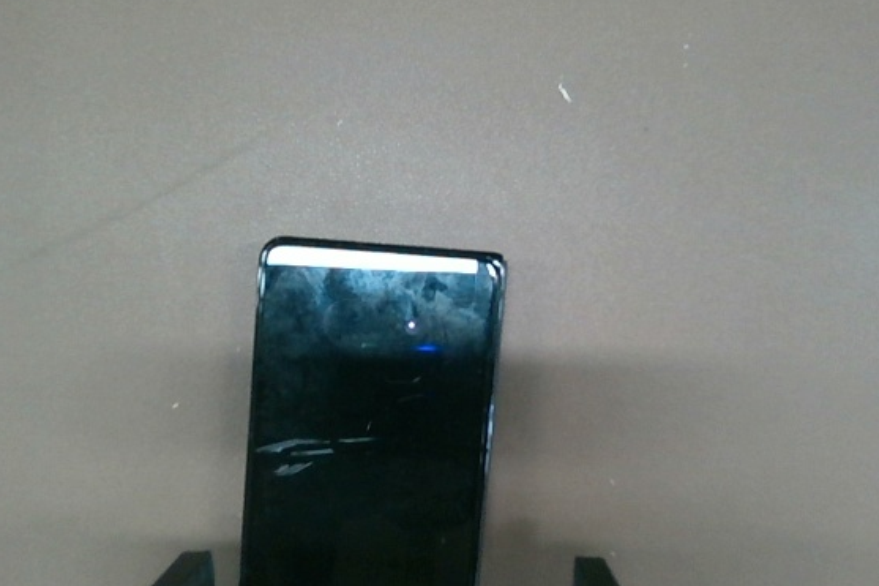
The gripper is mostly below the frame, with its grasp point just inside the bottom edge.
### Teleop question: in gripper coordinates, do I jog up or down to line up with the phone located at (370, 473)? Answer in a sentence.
To aim directly at the phone located at (370, 473), the end effector must shift, in its own frame, up.

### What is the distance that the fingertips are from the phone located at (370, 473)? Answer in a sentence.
The Euclidean distance from the gripper fingertips to the phone located at (370, 473) is 2.9 centimetres.

